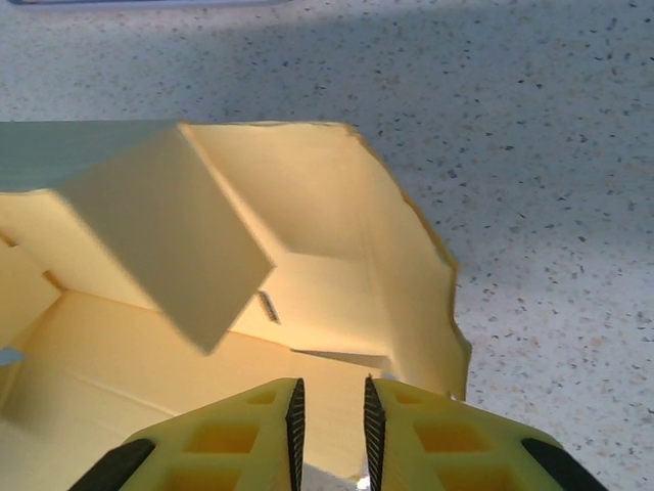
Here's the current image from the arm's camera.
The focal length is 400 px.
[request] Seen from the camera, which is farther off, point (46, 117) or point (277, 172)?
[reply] Point (46, 117)
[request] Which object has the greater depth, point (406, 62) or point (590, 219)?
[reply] Point (406, 62)
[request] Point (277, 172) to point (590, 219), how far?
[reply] 150 mm
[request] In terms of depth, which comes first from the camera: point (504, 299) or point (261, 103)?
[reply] Point (504, 299)
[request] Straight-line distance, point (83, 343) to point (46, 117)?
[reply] 229 mm
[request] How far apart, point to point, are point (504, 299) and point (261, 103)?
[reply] 177 mm
